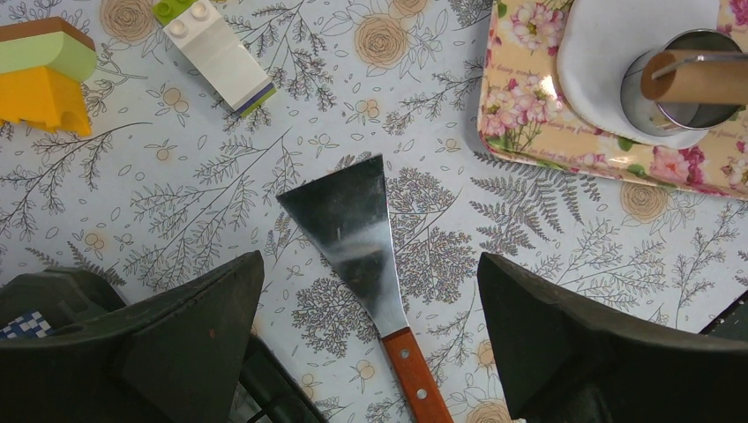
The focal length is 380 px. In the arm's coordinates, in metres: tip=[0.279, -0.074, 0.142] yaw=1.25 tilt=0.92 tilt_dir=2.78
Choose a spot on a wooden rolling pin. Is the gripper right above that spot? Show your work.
Wooden rolling pin: at (710, 81)
Where the gripper would land: (362, 248)
Offset right in the picture ≈ 0.205 m
Offset up in the picture ≈ 0.103 m
Picture right, in the arm's axes = (cos(yaw), sin(yaw)) = (cos(1.25), sin(1.25)) = (0.315, 0.949)
Picture up, in the arm's axes = (-sin(yaw), cos(yaw)) = (-0.949, 0.315)
Move = offset right × picture right + offset up × picture up = 0.205 × (0.315, 0.949) + 0.103 × (-0.949, 0.315) = (-0.033, 0.227) m
Target = tip + move = (0.279, -0.074) + (-0.033, 0.227) = (0.246, 0.153) m
Length of the move = √((-0.033)² + 0.227²) = 0.229 m
Lined up (within 0.02 m)? 0.229 ≥ 0.02, so no
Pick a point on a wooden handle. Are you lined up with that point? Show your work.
Wooden handle: at (430, 396)
Where the gripper would land: (362, 248)
Offset right in the picture ≈ 0.049 m
Offset up in the picture ≈ -0.104 m
Picture right, in the arm's axes = (cos(yaw), sin(yaw)) = (cos(1.25), sin(1.25)) = (0.315, 0.949)
Picture up, in the arm's axes = (-sin(yaw), cos(yaw)) = (-0.949, 0.315)
Move = offset right × picture right + offset up × picture up = 0.049 × (0.315, 0.949) + (-0.104) × (-0.949, 0.315) = (0.114, 0.014) m
Target = tip + move = (0.279, -0.074) + (0.114, 0.014) = (0.393, -0.060) m
Length of the move = √(0.114² + 0.014²) = 0.115 m
Lined up (within 0.02 m)? 0.115 ≥ 0.02, so no
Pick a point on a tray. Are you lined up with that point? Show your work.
Tray: at (534, 132)
Where the gripper would land: (362, 248)
Offset right in the picture ≈ 0.131 m
Offset up in the picture ≈ 0.089 m
Picture right, in the arm's axes = (cos(yaw), sin(yaw)) = (cos(1.25), sin(1.25)) = (0.315, 0.949)
Picture up, in the arm's axes = (-sin(yaw), cos(yaw)) = (-0.949, 0.315)
Move = offset right × picture right + offset up × picture up = 0.131 × (0.315, 0.949) + 0.089 × (-0.949, 0.315) = (-0.043, 0.152) m
Target = tip + move = (0.279, -0.074) + (-0.043, 0.152) = (0.236, 0.078) m
Length of the move = √((-0.043)² + 0.152²) = 0.158 m
Lined up (within 0.02 m)? 0.158 ≥ 0.02, so no
